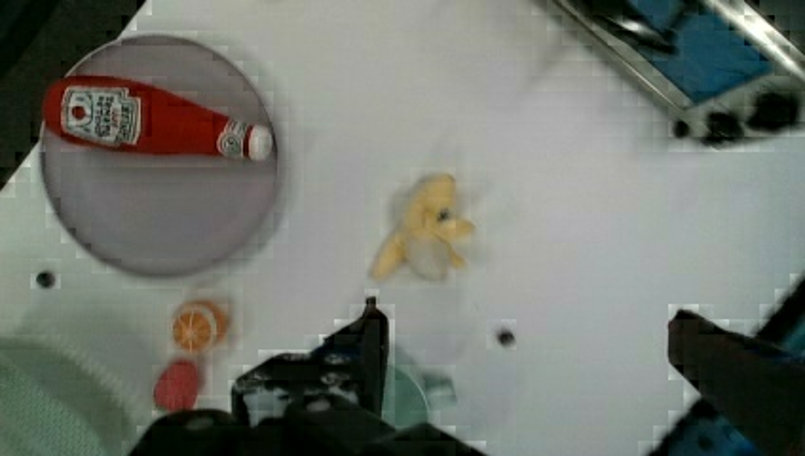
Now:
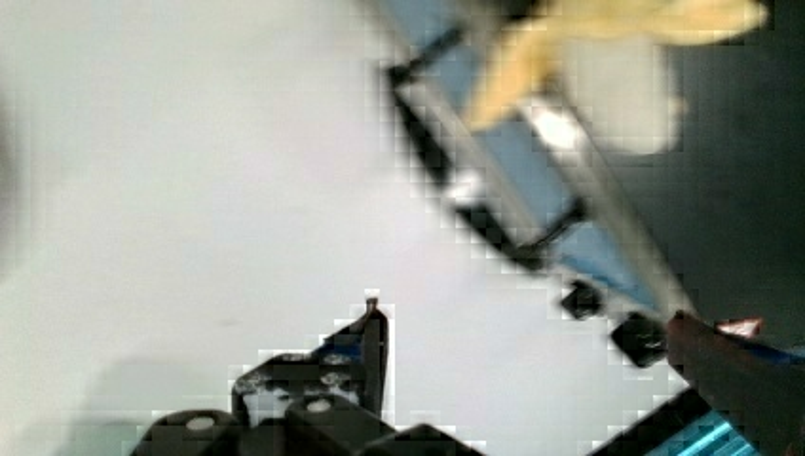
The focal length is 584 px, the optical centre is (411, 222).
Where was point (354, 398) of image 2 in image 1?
on the gripper
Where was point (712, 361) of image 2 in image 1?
on the gripper
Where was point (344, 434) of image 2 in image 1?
on the gripper
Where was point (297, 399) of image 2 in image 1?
on the gripper
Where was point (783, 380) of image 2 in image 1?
on the gripper
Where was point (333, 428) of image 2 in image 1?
on the gripper
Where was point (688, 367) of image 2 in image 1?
on the gripper
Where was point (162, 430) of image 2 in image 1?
on the gripper
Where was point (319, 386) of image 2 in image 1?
on the gripper
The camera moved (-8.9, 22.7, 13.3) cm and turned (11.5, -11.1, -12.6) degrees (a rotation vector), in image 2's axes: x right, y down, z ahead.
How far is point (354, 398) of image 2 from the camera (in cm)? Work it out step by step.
Same point in image 1: it moves with the camera, so can't triangulate
Depth by eye: about 11.1 cm
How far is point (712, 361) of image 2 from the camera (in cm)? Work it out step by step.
Same point in image 1: it moves with the camera, so can't triangulate
Depth by eye: about 14.9 cm
